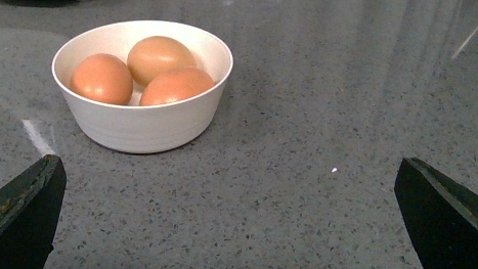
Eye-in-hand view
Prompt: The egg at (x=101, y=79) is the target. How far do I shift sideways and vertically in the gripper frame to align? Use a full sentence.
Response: Aligning the claw with the egg at (x=101, y=79) in the gripper frame takes 6.5 cm left and 6.2 cm down.

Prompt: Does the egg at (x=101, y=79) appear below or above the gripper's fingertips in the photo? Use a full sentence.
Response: The egg at (x=101, y=79) appears above the gripper's fingertips in the photo.

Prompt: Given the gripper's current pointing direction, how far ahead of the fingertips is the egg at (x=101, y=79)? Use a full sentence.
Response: To be level with the egg at (x=101, y=79), the gripper must still advance 14.8 cm.

